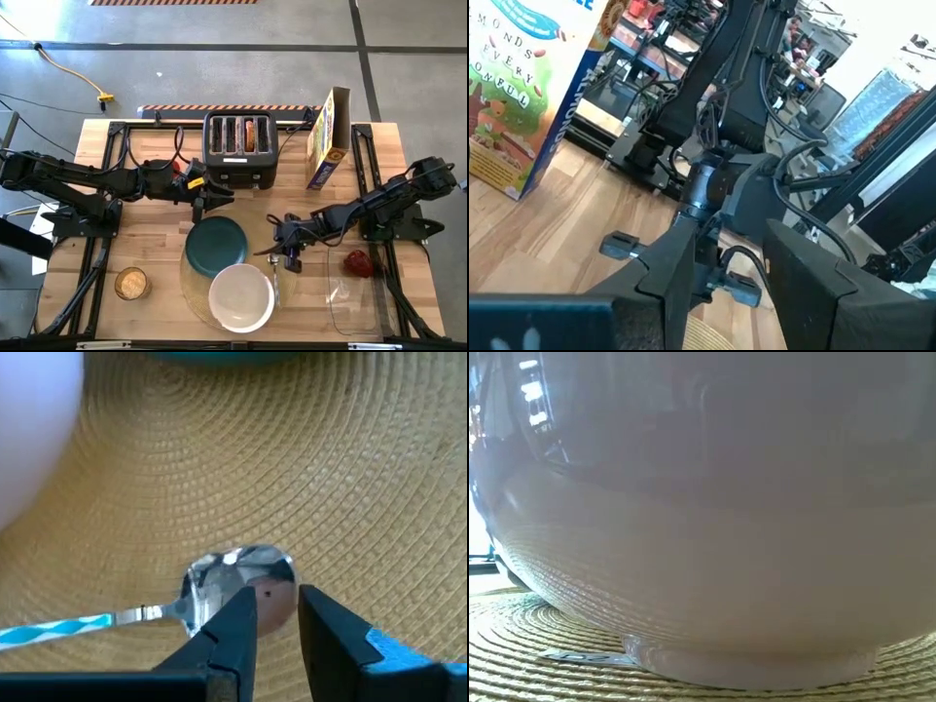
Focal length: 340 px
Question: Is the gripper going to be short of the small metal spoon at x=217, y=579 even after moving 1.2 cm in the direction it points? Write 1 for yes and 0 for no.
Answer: 1

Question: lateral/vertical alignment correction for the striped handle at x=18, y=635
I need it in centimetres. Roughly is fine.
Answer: left by 12 cm, down by 4 cm

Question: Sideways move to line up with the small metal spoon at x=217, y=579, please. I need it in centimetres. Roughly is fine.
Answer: left by 2 cm

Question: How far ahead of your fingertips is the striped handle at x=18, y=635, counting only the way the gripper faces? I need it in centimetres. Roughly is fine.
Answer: 4 cm

